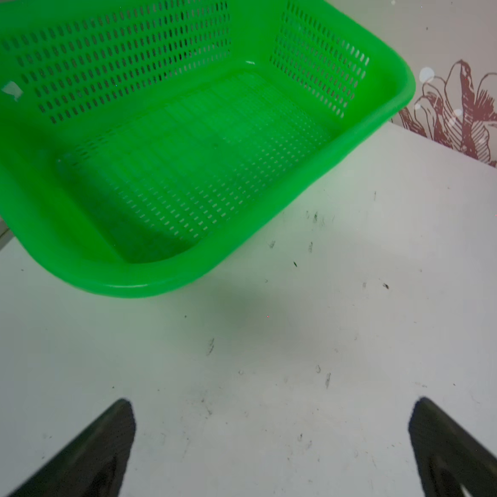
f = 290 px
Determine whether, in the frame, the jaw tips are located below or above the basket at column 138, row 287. In the frame, the jaw tips are below the basket at column 138, row 287.
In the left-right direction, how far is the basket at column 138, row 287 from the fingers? Approximately 6.6cm left.
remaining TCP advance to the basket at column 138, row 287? Still 6.1cm.
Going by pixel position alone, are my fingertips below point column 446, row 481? No.
